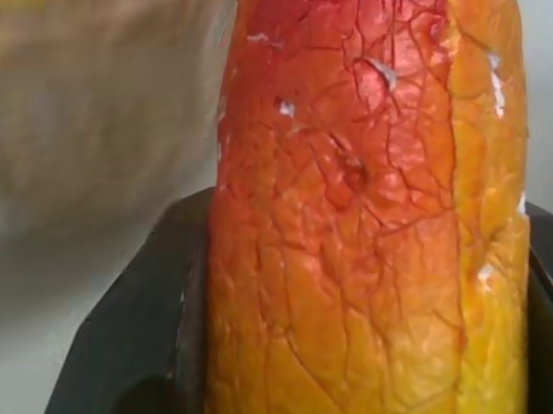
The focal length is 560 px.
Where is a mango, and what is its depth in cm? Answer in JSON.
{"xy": [366, 217], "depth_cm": 5.9}
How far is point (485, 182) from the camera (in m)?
0.06
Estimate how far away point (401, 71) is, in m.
0.06
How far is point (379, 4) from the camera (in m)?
0.06
